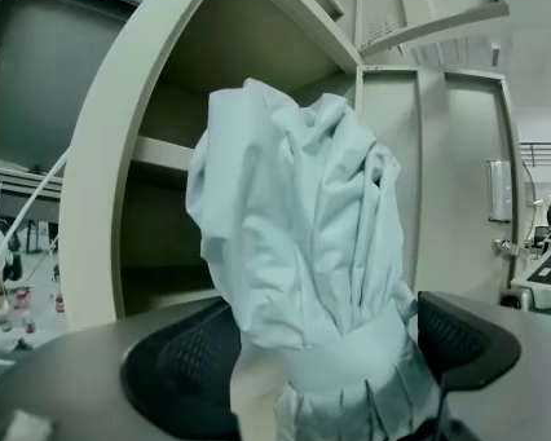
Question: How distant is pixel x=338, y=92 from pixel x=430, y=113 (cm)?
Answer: A string stretched from pixel x=430, y=113 to pixel x=338, y=92 would measure 16.6 centimetres.

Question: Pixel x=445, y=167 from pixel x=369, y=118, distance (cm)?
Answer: From pixel x=445, y=167 to pixel x=369, y=118 it is 13.6 centimetres.

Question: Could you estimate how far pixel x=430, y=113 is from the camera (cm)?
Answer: From the viewpoint of this photo, pixel x=430, y=113 is 19.4 centimetres away.

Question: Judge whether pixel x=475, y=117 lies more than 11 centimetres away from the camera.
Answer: yes

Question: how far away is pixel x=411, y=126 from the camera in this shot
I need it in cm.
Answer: As far as I can tell, pixel x=411, y=126 is 21.2 centimetres from the camera.

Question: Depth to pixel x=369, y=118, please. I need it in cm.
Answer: The range from the camera to pixel x=369, y=118 is 24.9 centimetres.

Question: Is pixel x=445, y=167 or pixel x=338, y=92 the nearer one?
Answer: When pixel x=445, y=167 and pixel x=338, y=92 are compared by distance to the camera, the closer is pixel x=445, y=167.

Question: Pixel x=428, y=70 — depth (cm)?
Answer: The camera's distance to pixel x=428, y=70 comes out to 18.8 centimetres.

